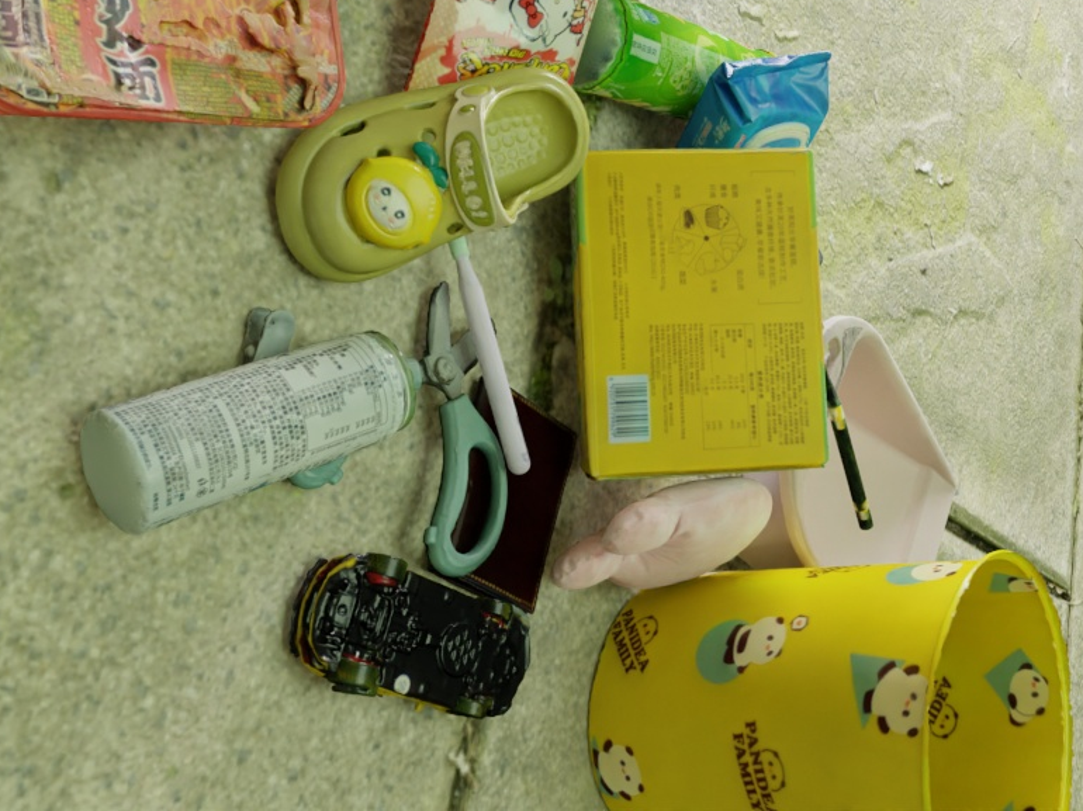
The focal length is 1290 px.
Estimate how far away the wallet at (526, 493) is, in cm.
78.5
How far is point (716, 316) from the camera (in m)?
0.81
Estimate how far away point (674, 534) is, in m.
0.80
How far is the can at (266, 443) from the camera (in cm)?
60.9
